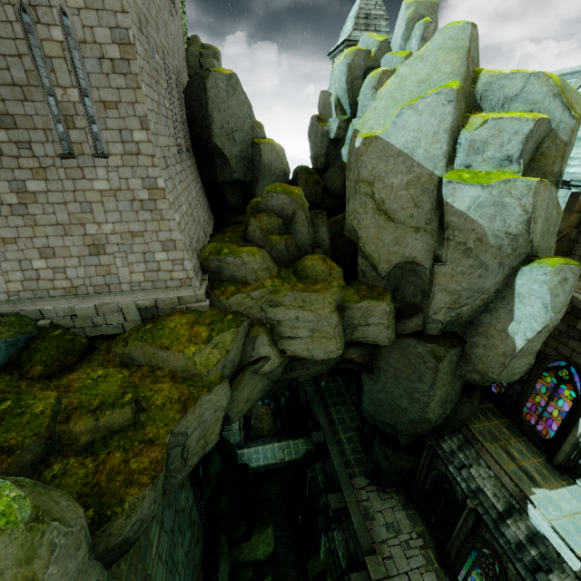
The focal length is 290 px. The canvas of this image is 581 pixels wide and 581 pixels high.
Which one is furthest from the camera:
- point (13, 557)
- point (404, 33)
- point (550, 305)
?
point (404, 33)

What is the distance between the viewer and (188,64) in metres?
20.5

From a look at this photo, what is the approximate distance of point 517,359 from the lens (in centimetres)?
1101

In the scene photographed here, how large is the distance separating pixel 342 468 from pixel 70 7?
25096 millimetres

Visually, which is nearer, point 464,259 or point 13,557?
point 13,557

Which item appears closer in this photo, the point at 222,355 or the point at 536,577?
the point at 222,355

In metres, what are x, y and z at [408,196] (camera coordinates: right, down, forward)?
(4.57, -3.65, 11.30)

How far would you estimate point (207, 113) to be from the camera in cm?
1684

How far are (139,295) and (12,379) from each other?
407 cm

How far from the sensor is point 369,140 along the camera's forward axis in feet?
38.1

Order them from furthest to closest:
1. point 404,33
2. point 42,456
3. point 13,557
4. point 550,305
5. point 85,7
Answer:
point 404,33 > point 550,305 > point 85,7 > point 42,456 > point 13,557

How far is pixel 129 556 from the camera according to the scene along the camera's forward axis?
24.5 feet

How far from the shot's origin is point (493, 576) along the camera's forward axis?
1285cm

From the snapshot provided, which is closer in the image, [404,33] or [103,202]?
[103,202]

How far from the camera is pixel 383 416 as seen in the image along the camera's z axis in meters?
15.8

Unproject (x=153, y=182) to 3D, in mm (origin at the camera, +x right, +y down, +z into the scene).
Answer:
(-4619, -3667, 9820)

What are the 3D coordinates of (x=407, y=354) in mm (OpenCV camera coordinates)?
(5158, 2830, 12844)

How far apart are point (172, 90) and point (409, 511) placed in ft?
89.0

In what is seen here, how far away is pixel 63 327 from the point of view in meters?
10.0

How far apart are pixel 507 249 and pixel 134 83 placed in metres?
13.0

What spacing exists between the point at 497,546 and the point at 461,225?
1371cm

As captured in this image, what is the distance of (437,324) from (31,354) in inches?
566

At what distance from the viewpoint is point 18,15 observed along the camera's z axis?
300 inches
